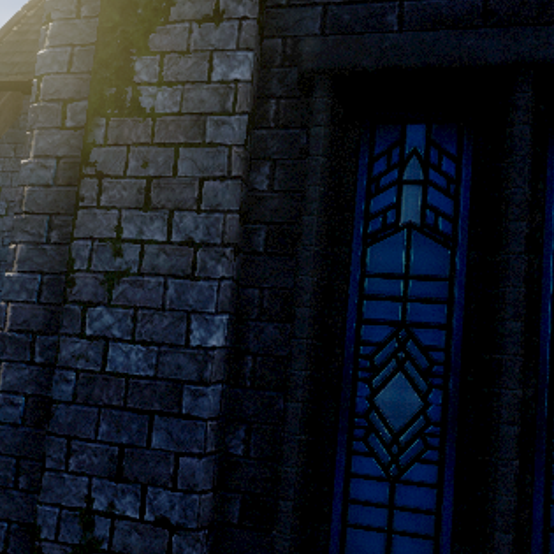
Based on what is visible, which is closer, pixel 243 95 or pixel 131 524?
pixel 131 524

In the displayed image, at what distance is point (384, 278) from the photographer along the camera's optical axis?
3185 millimetres

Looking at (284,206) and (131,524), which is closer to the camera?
(131,524)

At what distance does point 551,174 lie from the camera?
3.13 metres

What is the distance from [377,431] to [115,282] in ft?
5.47

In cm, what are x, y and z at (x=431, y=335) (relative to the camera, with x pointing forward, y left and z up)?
(308, -84, -33)

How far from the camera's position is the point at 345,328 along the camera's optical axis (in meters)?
3.17

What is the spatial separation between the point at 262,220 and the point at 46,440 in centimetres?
174

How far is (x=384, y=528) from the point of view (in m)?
2.94

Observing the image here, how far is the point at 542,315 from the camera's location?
118 inches

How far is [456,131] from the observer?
3.27m

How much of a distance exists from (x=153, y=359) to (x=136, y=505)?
77 centimetres

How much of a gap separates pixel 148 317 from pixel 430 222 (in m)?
1.65

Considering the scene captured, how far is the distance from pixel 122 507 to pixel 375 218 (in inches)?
83.0

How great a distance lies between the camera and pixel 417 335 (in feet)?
10.2

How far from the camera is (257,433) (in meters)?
3.04

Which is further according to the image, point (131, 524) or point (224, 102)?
point (224, 102)

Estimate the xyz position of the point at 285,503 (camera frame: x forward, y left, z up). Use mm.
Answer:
(2828, -41, -1174)

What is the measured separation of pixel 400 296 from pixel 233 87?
1.49 metres

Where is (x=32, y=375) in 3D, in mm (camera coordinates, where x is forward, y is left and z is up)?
(3331, 1491, -606)

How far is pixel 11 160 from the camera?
6.96m
